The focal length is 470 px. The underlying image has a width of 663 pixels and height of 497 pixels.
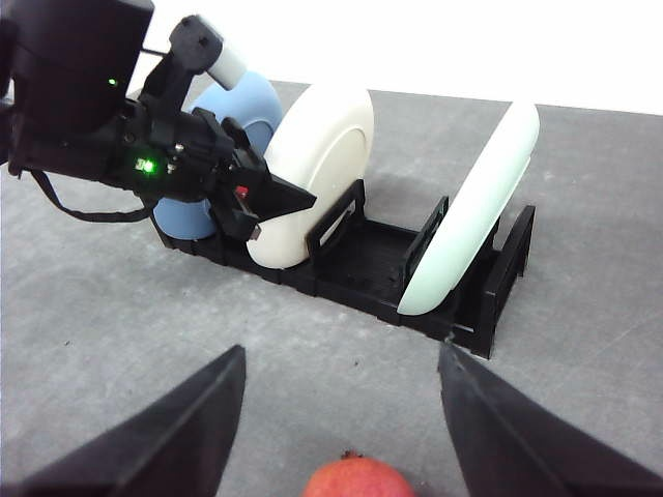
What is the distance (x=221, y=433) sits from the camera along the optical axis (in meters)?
0.10

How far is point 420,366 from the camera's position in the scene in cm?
39.6

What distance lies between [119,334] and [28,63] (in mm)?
294

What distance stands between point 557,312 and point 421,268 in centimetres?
18.0

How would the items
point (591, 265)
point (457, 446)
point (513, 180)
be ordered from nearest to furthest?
point (457, 446), point (513, 180), point (591, 265)

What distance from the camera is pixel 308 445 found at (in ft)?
1.18

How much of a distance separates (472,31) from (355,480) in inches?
24.97

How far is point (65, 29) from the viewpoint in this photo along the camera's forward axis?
24.5cm

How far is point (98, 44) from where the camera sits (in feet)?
0.83

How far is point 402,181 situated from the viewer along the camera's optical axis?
60.0 centimetres

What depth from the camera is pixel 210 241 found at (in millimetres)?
521

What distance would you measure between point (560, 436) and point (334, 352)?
1.139 feet

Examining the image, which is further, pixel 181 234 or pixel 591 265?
pixel 181 234

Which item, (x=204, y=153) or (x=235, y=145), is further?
(x=235, y=145)

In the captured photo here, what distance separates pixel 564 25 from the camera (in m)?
0.62

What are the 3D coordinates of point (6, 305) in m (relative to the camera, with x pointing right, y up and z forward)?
(-0.377, -0.066, 0.530)

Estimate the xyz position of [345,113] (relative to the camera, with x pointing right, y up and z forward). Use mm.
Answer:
(4, 108, 377)
